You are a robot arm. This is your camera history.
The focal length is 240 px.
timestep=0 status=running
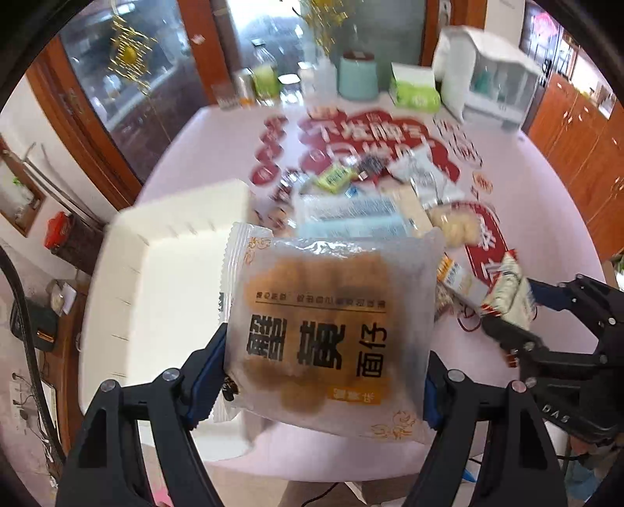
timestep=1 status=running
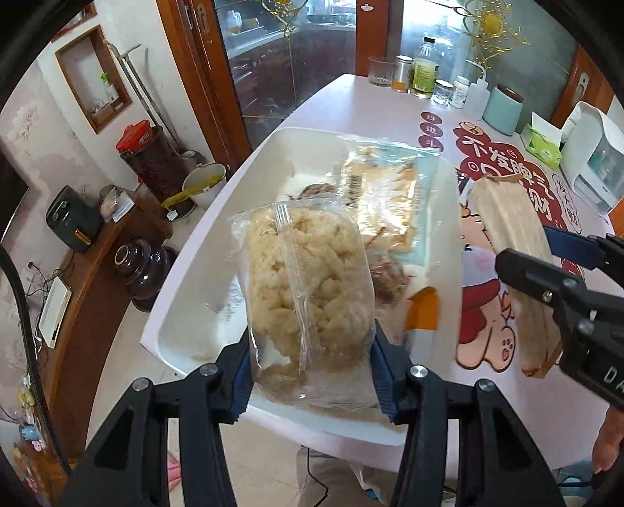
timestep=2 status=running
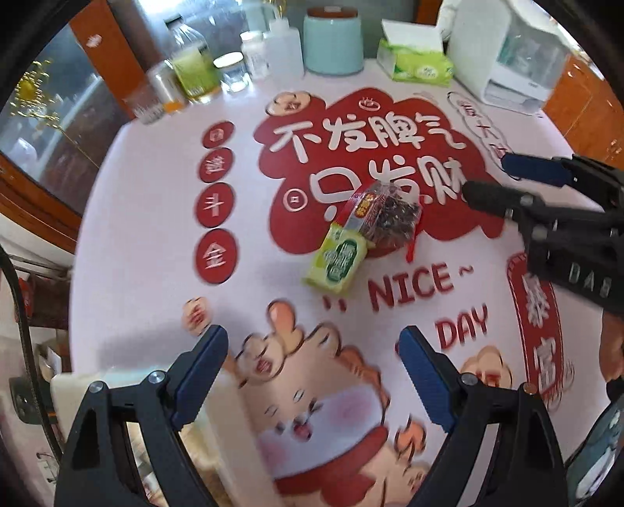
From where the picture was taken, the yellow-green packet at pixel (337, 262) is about 8.6 inches away.
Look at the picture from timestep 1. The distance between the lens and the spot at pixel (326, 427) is 5.9 inches.
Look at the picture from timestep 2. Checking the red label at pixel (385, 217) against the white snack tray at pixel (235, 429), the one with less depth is the white snack tray.
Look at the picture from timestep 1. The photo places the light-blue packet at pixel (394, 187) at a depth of 10.2 inches.
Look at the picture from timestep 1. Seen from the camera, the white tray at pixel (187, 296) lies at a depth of 8.3 inches.
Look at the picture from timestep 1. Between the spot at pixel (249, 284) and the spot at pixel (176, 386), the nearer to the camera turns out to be the spot at pixel (176, 386).
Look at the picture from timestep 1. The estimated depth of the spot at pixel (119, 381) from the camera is 34.5 inches.
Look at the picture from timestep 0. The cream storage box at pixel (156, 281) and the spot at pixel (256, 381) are 13.2 inches apart.
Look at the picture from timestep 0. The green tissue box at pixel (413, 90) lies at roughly 18.8 inches from the camera.
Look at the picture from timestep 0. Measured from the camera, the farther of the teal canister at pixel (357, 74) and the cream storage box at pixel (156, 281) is the teal canister.
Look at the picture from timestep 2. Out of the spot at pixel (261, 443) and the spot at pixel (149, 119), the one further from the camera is the spot at pixel (149, 119).
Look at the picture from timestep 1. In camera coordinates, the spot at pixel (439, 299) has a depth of 8.5 inches.
